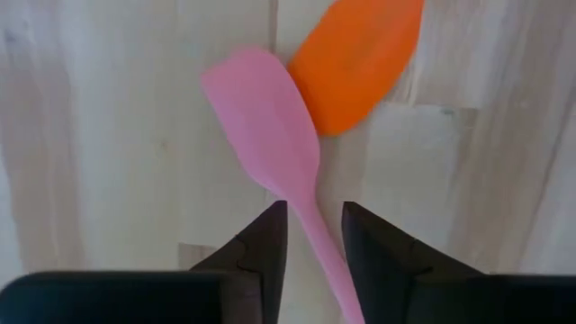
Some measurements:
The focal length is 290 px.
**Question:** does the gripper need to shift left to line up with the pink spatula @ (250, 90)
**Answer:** yes

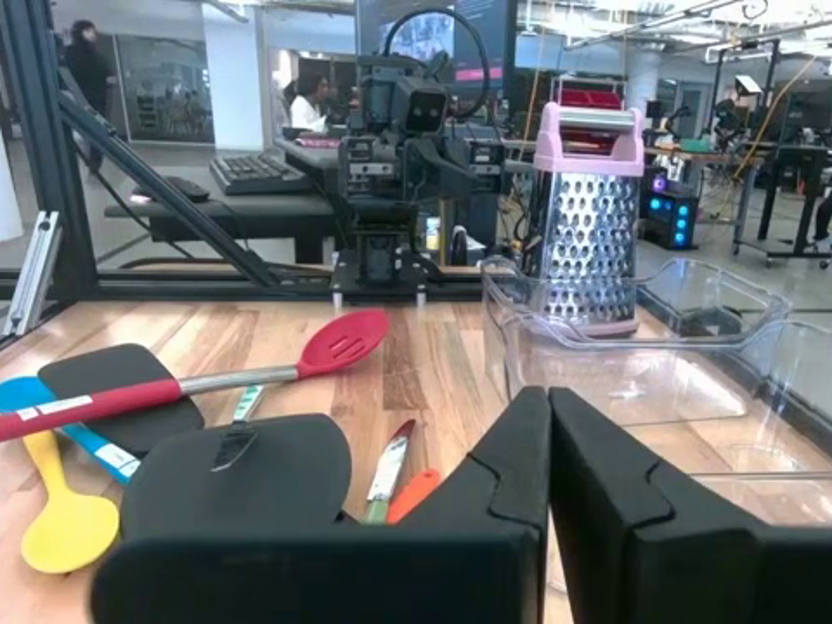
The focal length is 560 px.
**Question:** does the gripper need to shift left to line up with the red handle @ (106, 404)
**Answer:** yes

